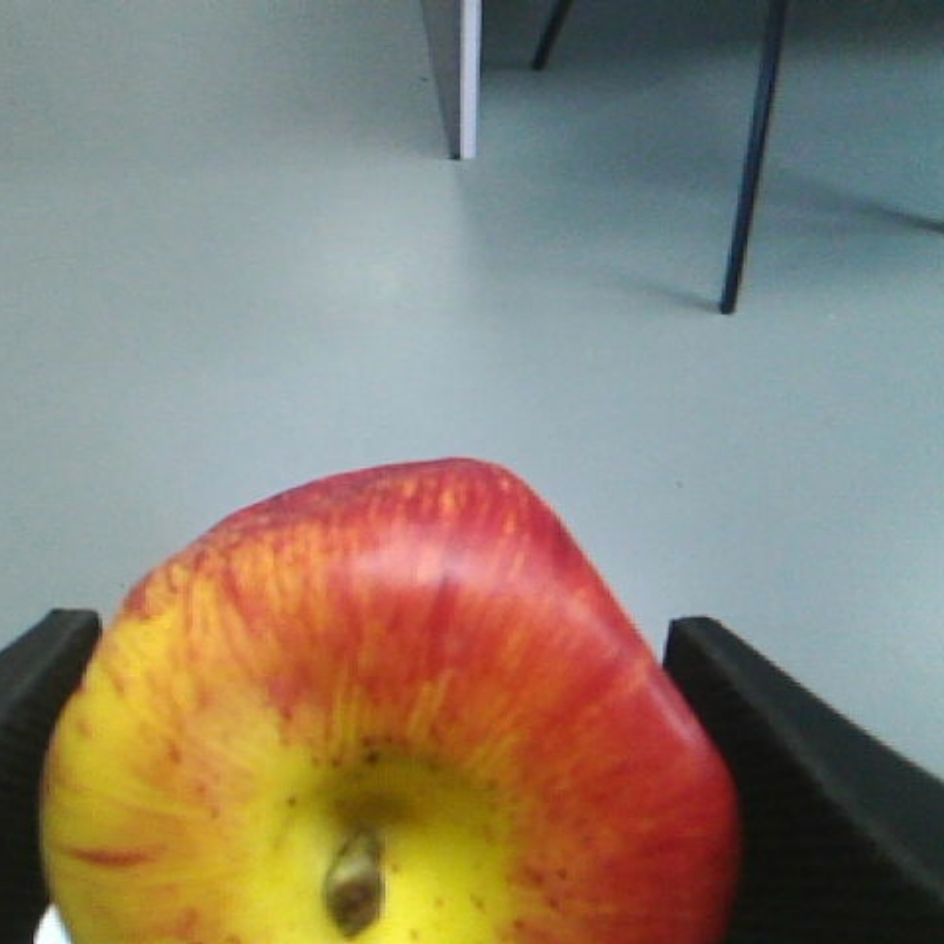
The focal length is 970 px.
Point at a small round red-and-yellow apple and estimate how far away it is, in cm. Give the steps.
Location: (392, 687)
Edge pixels: (69, 701), (683, 701)
Size in the image = 683 - 69 = 614 px
True size: about 6.4 cm
Depth = focal length * true size / size in the image = 970 * 6.4 / 614 = 10.1 cm
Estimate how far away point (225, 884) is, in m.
0.094
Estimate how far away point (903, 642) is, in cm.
110.9
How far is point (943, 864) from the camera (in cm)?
7.4
